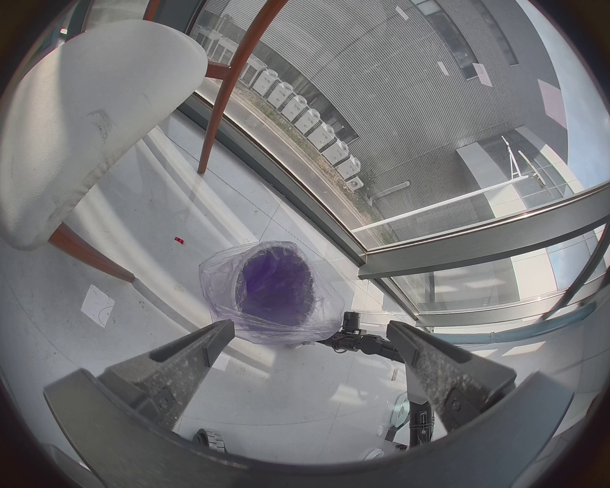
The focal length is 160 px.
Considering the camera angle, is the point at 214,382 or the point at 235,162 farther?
the point at 235,162

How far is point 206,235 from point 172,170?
24.9 centimetres

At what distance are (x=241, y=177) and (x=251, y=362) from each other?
67.7cm

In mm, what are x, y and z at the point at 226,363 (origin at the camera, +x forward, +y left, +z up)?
(421, 247, -378)

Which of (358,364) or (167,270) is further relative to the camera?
(358,364)

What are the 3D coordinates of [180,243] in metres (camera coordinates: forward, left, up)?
(0.415, 0.364, 0.002)

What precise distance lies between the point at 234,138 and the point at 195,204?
302 mm

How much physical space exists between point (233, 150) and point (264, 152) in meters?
0.124

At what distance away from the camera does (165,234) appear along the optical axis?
0.388 meters

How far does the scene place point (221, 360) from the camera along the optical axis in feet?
1.362

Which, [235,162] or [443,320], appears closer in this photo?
[235,162]

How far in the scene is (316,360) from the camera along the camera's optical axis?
2.145ft

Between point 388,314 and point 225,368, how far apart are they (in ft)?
3.960

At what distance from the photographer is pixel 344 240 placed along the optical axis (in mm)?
859

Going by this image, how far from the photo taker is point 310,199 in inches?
29.62

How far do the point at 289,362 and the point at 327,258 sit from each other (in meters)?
0.511

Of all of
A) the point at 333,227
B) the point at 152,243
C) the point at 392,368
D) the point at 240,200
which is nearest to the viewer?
the point at 152,243

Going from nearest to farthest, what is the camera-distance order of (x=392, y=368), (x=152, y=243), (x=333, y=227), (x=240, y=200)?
(x=152, y=243) → (x=240, y=200) → (x=333, y=227) → (x=392, y=368)

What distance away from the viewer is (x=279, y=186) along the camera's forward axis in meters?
0.672

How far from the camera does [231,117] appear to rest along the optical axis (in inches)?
20.44

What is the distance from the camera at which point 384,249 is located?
90.2 centimetres

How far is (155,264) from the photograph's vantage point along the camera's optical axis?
358 mm

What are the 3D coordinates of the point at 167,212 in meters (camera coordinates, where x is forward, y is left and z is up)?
(0.400, 0.407, 0.094)
